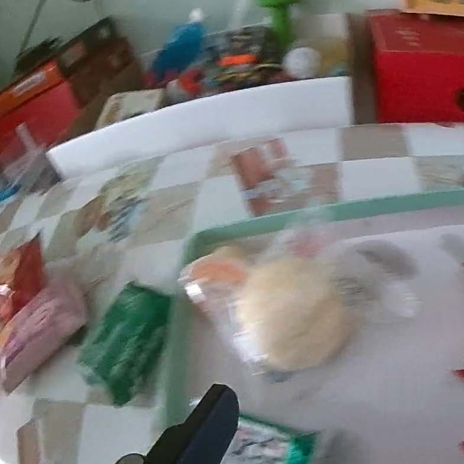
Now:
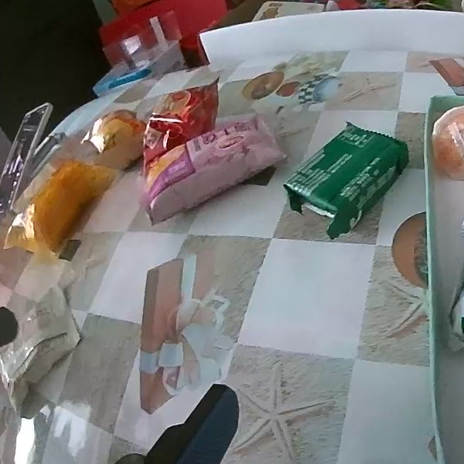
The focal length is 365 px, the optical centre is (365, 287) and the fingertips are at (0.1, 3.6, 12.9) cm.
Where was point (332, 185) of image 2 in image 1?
[107, 362]
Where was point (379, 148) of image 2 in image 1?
[144, 311]
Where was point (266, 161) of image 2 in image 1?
[72, 328]
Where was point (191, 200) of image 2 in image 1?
[30, 367]
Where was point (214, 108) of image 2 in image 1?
[39, 266]
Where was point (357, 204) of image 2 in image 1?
[129, 376]
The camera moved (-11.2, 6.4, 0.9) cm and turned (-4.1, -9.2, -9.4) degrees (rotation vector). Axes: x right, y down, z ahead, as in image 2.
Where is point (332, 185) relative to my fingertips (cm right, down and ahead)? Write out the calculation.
Match in image 1: (107, 362)
Lens distortion: too large to triangulate
Depth by eye ≈ 19.0 cm
Right of the camera ≈ -1.8 cm
Down from the camera ≈ -5.5 cm
From the fingertips = (right, down, depth) − fingertips = (-1.8, -5.5, 19.0) − (0.1, 3.6, 12.9) = (-1.9, -9.1, 6.1) cm
Between the fingers? no
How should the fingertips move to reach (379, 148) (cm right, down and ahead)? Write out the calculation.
Match in image 1: (144, 311)
Lens distortion: too large to triangulate
Depth by eye ≈ 20.6 cm
Right of the camera ≈ 0.8 cm
Down from the camera ≈ -8.3 cm
From the fingertips = (right, down, depth) − fingertips = (0.8, -8.3, 20.6) − (0.1, 3.6, 12.9) = (0.7, -11.9, 7.7) cm
Between the fingers? no
